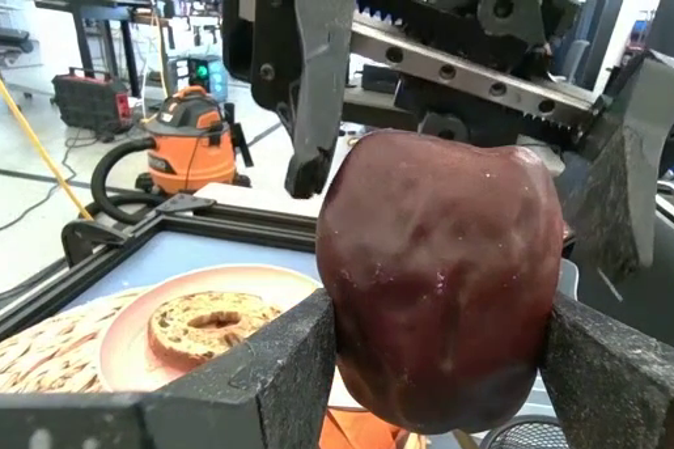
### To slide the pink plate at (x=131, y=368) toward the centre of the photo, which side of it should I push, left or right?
left

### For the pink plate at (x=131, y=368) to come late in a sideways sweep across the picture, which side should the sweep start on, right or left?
right

